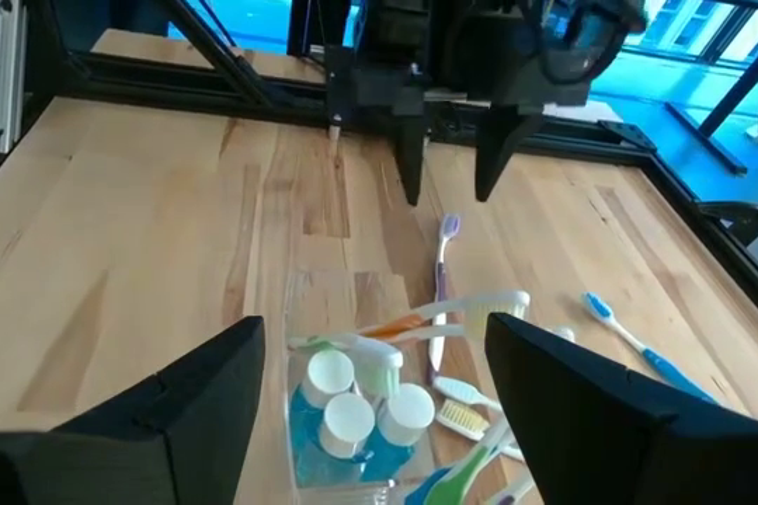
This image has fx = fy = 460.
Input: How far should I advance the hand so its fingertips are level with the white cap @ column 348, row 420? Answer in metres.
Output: approximately 0.063 metres
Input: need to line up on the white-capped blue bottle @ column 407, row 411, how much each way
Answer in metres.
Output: right 0.020 metres and down 0.083 metres
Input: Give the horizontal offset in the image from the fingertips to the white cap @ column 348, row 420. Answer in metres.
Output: left 0.007 metres
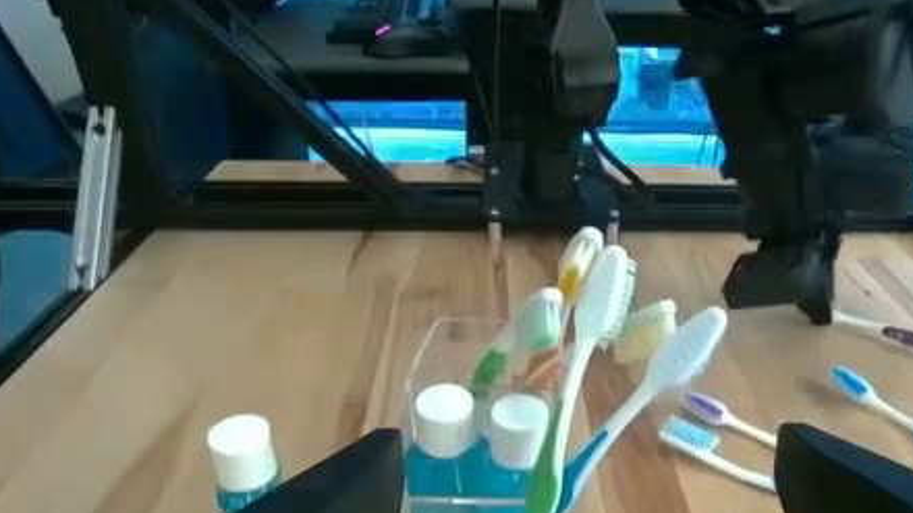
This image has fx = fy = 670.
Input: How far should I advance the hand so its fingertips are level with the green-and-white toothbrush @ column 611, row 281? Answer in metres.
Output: approximately 0.115 metres
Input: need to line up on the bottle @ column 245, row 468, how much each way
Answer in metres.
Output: left 0.119 metres and down 0.078 metres
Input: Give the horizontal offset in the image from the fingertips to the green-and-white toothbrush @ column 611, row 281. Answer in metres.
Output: right 0.013 metres
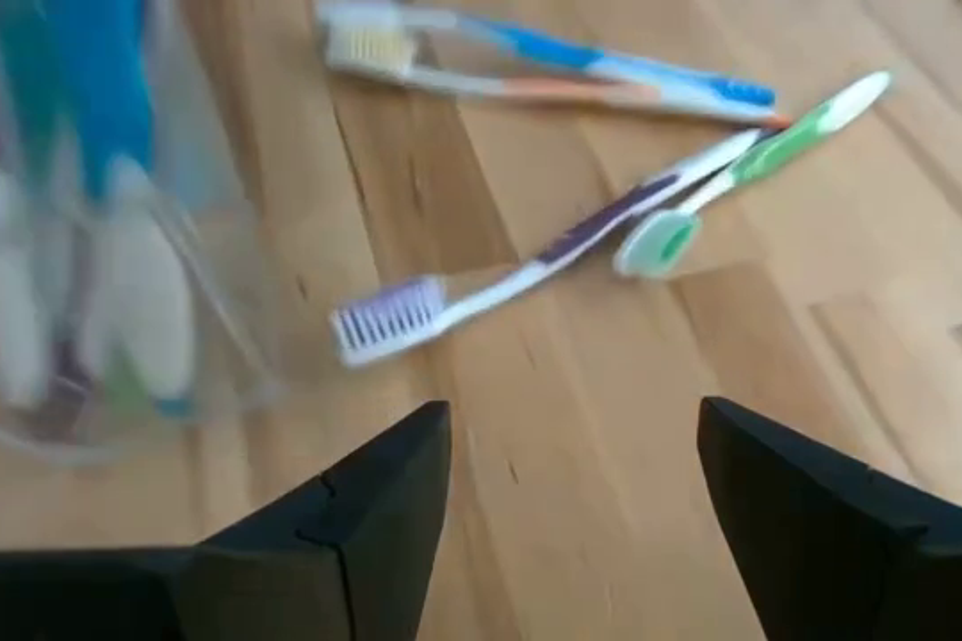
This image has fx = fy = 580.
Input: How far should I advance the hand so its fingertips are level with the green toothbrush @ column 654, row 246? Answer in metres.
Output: approximately 0.082 metres
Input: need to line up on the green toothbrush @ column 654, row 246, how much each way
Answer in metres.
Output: right 0.028 metres and up 0.014 metres
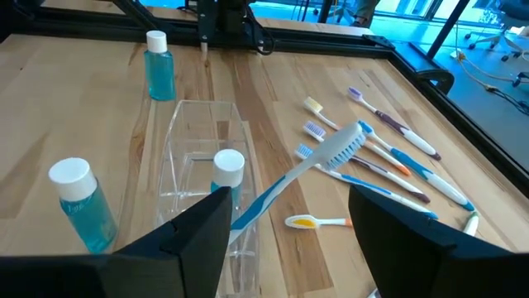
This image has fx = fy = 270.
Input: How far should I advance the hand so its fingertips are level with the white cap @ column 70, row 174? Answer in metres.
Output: approximately 0.058 metres
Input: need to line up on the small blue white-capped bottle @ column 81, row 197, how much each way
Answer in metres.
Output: left 0.138 metres and down 0.037 metres
